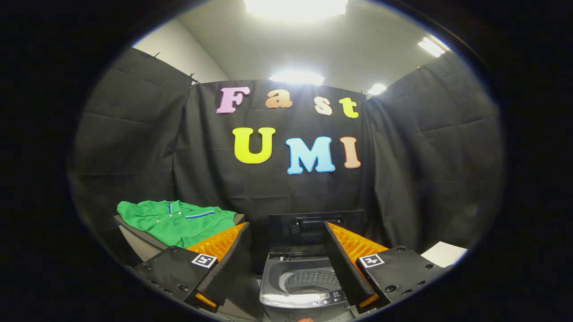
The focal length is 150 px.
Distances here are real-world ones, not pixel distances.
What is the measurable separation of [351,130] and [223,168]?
107.8cm

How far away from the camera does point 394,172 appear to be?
88.4 cm

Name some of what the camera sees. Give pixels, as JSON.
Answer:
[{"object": "small grey top-loading washing machine", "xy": [273, 279]}, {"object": "perforated drum", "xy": [306, 281]}, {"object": "grey stand", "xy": [136, 241]}, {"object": "green polo shirt", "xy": [177, 220]}]

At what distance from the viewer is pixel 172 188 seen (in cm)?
85.0

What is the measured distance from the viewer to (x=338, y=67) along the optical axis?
200.9 cm

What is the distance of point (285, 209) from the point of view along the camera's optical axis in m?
1.003

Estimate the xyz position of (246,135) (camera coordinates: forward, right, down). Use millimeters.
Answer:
(1068, -335, -278)

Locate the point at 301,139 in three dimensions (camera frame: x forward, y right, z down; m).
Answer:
(1.083, 0.082, -0.238)

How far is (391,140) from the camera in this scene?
3.136ft

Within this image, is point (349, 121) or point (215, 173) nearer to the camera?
point (215, 173)

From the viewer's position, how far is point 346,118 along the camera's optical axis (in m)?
1.150

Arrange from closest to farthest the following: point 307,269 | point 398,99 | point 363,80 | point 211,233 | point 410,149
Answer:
point 211,233 → point 307,269 → point 410,149 → point 398,99 → point 363,80

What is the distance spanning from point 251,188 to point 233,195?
0.475 feet

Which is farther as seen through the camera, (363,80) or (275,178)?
(363,80)

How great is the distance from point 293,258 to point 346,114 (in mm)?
1275

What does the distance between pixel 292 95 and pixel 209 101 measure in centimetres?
73.2

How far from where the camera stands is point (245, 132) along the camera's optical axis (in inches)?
42.13

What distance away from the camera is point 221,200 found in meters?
0.982
